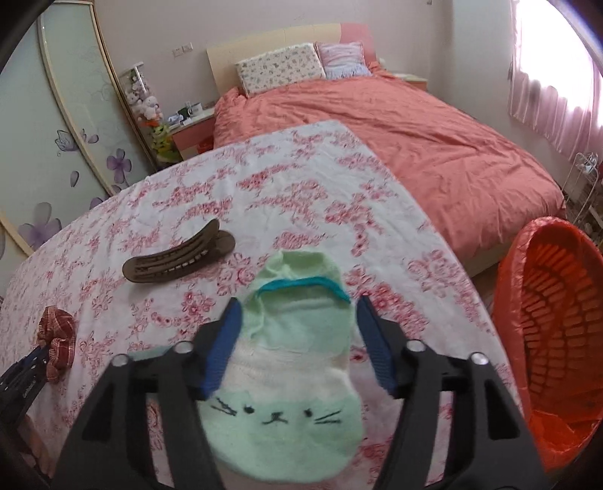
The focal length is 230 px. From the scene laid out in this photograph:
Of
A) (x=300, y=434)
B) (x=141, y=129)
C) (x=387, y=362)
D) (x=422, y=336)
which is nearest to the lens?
(x=387, y=362)

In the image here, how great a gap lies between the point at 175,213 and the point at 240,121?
1.11 meters

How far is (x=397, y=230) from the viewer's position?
0.17m

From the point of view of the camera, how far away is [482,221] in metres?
0.46

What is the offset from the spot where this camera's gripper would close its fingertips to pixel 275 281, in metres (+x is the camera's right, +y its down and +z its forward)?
(-0.018, -0.013, 0.022)

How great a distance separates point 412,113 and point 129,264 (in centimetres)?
127.5

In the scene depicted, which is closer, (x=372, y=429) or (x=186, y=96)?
(x=372, y=429)

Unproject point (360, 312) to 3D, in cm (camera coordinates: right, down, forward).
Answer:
(2.9, 3.3, 10.9)

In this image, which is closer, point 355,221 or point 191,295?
point 191,295

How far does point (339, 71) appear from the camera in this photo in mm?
1505

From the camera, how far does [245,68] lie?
1.40m

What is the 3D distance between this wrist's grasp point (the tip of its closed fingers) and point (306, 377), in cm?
3.9

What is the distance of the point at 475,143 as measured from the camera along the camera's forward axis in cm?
71.0

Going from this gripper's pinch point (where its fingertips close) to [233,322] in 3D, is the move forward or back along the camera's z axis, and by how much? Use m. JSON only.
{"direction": "back", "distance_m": 0.030}

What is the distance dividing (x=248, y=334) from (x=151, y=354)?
0.08m

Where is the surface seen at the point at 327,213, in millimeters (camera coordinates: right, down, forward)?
(23, -28, 192)

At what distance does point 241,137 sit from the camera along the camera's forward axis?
38.85 inches

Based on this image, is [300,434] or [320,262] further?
[320,262]

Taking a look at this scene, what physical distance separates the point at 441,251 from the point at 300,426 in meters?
0.15

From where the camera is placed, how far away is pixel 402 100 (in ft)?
3.55

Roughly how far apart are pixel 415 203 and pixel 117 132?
2186 mm

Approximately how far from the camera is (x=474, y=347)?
0.336ft

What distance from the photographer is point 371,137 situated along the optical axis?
2.628 ft

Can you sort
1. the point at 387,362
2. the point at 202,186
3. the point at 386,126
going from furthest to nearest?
the point at 386,126 > the point at 202,186 > the point at 387,362

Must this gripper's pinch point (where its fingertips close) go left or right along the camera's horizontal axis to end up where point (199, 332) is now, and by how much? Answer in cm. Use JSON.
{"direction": "left", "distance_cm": 4.1}

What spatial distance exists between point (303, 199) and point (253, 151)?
135mm

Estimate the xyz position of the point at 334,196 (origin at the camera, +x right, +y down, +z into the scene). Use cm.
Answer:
(3.1, -4.4, 20.5)
